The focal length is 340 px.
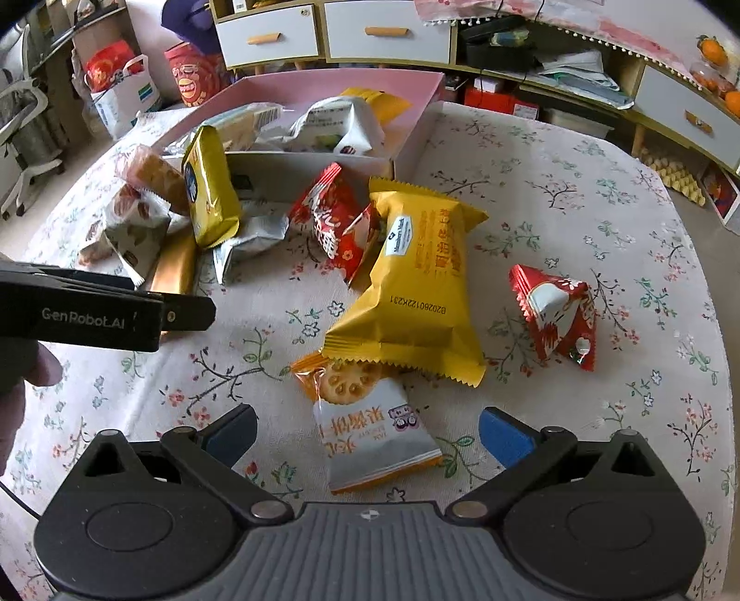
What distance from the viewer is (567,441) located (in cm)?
7.5

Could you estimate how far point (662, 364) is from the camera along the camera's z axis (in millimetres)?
157

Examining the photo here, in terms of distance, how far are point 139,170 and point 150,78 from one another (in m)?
1.622

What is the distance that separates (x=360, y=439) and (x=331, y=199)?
13.4cm

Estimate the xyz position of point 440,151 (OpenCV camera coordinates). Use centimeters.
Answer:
(5.9, -15.3, 26.8)

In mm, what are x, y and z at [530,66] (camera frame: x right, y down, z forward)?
(431, -708, 659)

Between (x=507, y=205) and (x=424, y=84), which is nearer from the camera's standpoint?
(x=507, y=205)

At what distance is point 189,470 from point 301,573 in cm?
3.6

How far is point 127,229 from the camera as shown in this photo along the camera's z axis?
0.652ft

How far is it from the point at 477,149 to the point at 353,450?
0.889 feet

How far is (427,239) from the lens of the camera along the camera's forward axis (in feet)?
0.505

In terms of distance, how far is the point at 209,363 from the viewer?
0.565 ft

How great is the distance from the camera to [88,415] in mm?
159

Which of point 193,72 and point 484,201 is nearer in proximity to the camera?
point 484,201

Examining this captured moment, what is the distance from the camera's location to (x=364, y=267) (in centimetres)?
19.1

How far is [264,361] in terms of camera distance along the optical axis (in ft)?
0.565

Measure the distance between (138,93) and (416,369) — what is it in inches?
69.62

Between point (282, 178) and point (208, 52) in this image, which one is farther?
point (208, 52)

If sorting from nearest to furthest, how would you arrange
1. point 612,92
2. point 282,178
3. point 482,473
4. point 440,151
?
point 482,473 → point 282,178 → point 440,151 → point 612,92

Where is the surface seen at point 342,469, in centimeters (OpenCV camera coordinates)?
(-1.2, 5.9, 13.4)

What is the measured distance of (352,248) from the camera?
179 mm

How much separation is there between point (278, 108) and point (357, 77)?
3.93 inches

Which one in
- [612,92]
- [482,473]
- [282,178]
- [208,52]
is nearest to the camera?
[482,473]
